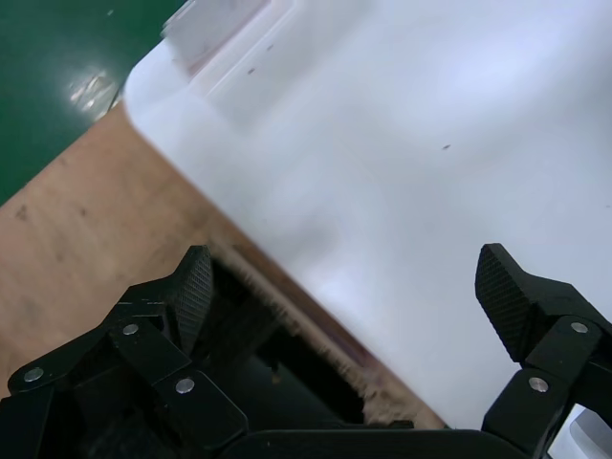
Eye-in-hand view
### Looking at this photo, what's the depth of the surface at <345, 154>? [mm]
435

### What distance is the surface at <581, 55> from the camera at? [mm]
475

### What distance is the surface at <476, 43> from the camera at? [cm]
45.7

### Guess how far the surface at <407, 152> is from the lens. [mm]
449

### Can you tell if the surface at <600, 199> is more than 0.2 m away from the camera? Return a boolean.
True

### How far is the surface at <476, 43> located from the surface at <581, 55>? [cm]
13.2

